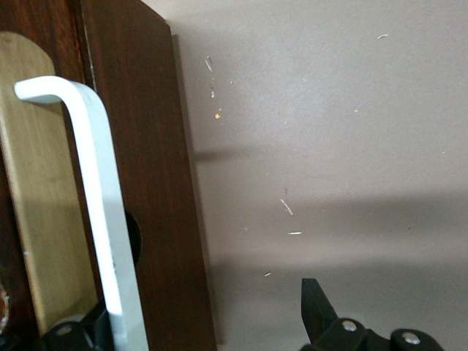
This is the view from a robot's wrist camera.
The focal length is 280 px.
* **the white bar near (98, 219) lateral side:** Left
